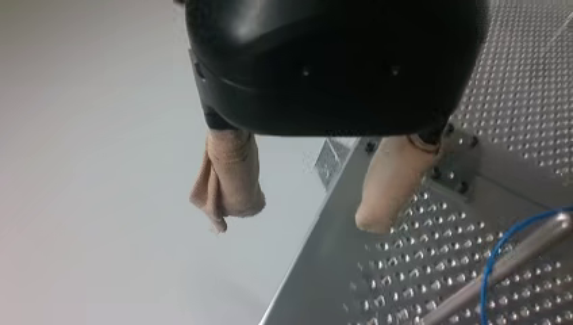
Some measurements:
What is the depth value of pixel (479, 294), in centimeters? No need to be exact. 26 cm.
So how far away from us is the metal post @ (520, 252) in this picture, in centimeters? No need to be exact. 23 cm.
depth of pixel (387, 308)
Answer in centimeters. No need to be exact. 32 cm.
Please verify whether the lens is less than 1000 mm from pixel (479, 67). Yes.
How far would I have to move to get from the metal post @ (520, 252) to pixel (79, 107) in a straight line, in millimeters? 496 mm.
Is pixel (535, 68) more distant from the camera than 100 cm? No.
